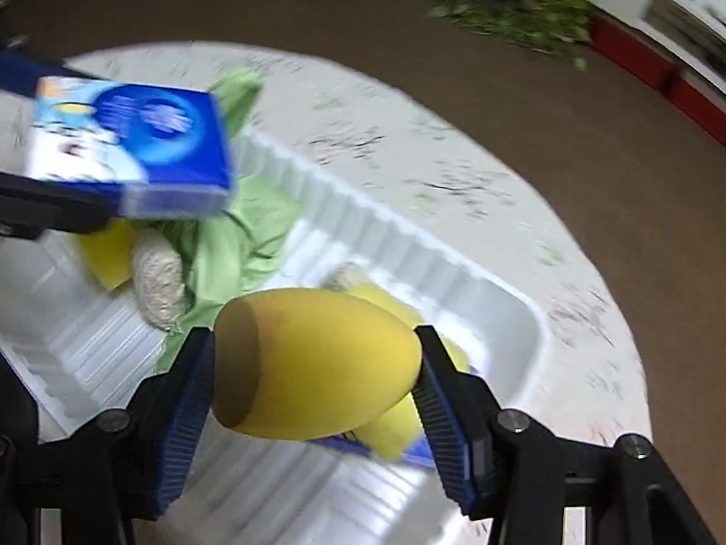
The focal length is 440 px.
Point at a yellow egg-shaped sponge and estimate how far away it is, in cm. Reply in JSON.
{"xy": [307, 363], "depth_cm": 9.2}
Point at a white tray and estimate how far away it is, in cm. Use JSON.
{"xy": [331, 538], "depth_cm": 16.6}
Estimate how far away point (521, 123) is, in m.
1.048
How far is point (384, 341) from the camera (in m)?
0.098
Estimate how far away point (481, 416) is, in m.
0.076
